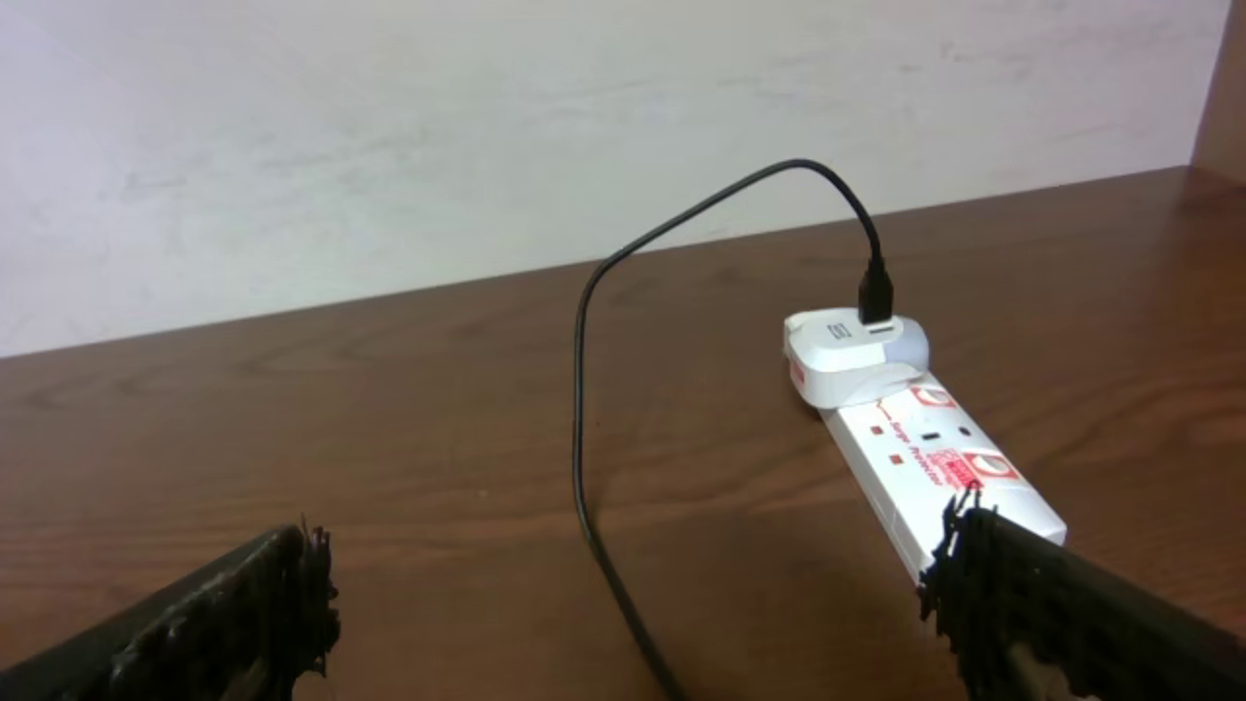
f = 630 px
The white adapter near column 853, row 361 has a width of 76 mm.
